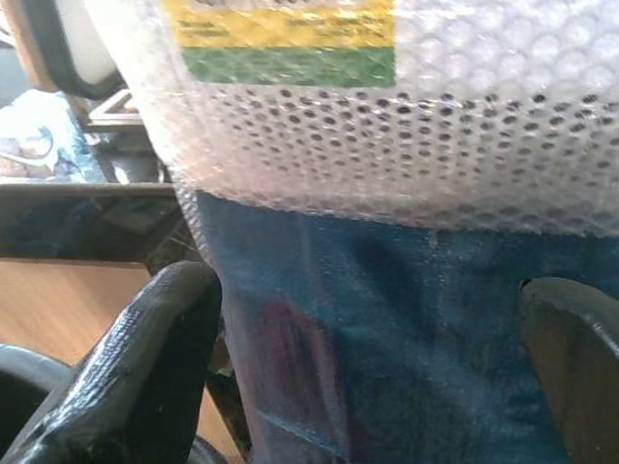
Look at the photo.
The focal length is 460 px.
Of pixel (602, 251) and pixel (388, 15), the more distant from the viewpoint is pixel (602, 251).
From where the picture was taken, pixel (617, 212) is about 16.8cm away.
The segment joining pixel (53, 56) and pixel (602, 251) has a length of 36.9cm.
When pixel (53, 56) and pixel (591, 27) are compared by camera distance, the farther is pixel (53, 56).
The camera sees pixel (529, 39) at a depth of 13.3cm.
The distance from the camera to pixel (100, 112) is 48.6cm.
